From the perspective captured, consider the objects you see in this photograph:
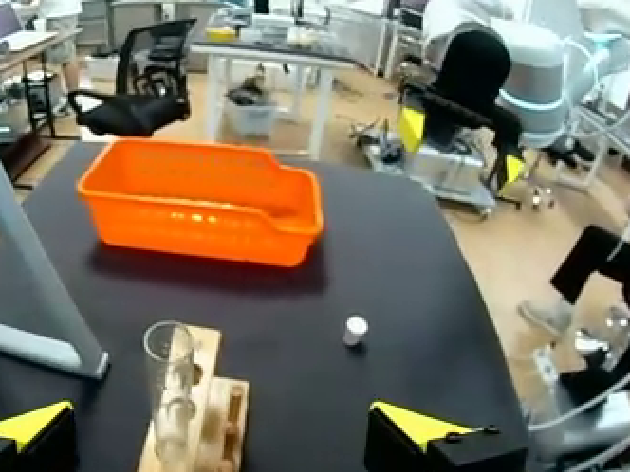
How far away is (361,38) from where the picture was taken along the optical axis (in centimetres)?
463.3

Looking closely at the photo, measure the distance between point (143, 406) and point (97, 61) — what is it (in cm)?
368.4

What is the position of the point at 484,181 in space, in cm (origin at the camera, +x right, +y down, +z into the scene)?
(118.9, -38.2, 260.6)

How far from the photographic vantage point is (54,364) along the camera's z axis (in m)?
0.311

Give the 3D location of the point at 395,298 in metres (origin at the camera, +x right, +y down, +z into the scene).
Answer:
(0.105, 0.078, 0.506)

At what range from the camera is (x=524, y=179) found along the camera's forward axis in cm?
305.5

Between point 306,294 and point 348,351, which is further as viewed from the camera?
point 306,294

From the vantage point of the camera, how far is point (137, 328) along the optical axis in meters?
0.381

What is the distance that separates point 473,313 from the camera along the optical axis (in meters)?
0.514

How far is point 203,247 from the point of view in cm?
47.6

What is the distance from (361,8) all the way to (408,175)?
3.182 m

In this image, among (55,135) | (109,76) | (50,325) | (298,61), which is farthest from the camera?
(109,76)

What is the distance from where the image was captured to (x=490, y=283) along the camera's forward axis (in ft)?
6.134

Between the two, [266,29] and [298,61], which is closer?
[298,61]

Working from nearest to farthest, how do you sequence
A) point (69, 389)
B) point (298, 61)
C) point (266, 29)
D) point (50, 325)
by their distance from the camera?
point (69, 389), point (50, 325), point (298, 61), point (266, 29)

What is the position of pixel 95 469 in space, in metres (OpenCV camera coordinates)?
(-0.171, 0.195, 0.255)

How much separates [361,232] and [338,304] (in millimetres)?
159

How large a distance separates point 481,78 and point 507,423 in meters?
0.362

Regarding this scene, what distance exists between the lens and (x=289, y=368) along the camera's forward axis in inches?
15.30

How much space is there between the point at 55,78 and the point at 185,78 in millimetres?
1240

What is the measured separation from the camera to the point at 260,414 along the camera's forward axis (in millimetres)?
342

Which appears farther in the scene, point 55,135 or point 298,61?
point 55,135

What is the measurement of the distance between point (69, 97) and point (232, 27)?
33.72 inches
